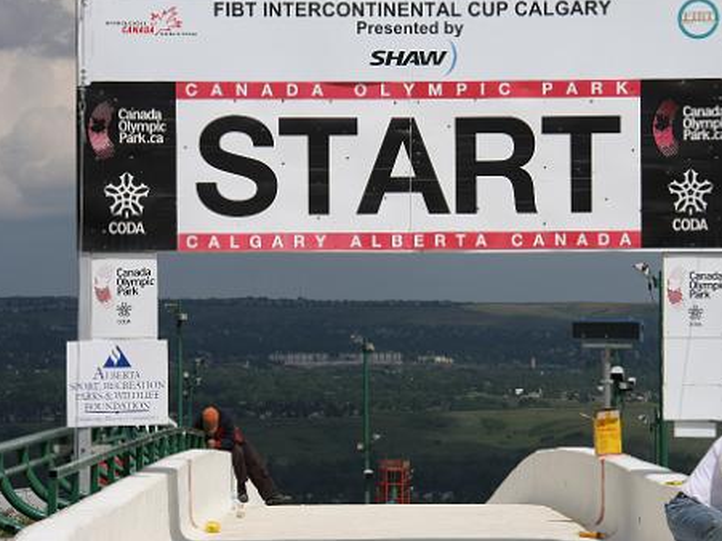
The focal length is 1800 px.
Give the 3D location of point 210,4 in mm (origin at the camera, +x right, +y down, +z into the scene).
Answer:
(-1407, -2492, 16910)

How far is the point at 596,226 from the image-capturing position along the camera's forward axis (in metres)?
17.0

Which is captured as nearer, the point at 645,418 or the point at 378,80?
the point at 378,80

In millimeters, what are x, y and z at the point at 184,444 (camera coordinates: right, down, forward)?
(-2833, 2795, 29067)

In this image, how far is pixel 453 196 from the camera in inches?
669

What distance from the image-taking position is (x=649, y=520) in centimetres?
1567

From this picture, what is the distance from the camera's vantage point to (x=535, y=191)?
16989 mm

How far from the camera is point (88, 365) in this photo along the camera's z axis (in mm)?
16945

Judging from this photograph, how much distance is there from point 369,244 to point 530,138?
1.83 meters

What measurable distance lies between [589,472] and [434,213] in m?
4.39

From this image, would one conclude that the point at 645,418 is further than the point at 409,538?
Yes

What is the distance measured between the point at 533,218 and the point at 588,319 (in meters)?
7.49

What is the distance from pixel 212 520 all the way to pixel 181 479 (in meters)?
2.28

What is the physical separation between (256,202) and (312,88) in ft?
3.91

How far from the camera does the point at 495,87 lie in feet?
55.7

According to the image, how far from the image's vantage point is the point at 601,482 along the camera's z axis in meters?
18.8

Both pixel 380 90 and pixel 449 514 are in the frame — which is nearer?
pixel 380 90

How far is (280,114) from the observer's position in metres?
17.0

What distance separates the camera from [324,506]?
24.2m

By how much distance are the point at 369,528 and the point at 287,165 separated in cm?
445

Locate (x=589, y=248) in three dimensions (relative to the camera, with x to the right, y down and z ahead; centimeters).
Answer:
(216, -20, 1699)

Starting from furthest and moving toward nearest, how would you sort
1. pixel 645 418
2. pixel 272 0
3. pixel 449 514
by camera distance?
pixel 645 418 > pixel 449 514 > pixel 272 0

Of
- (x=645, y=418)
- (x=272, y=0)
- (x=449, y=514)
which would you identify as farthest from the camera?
(x=645, y=418)
